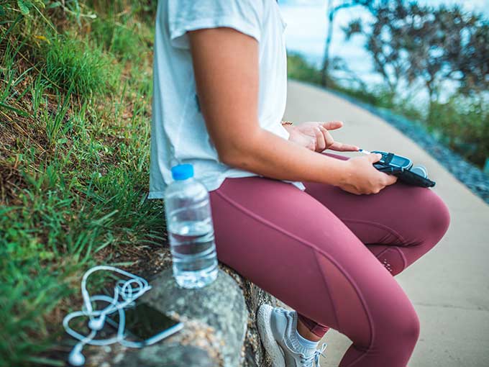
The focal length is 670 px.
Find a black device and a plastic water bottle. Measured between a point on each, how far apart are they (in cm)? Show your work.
Black device: pixel (146, 324), depth ~ 103.8 cm
Plastic water bottle: pixel (190, 229), depth ~ 113.5 cm
Gap across the image ~ 15.2 cm
Depth gap = 113.5 - 103.8 = 9.7 cm
Total distance = sqrt(gap across the image**2 + depth gap**2) = sqrt(15.2**2 + 9.7**2) = 18.0 cm
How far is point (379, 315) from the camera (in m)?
1.050
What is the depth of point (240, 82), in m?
1.012
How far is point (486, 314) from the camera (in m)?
1.652
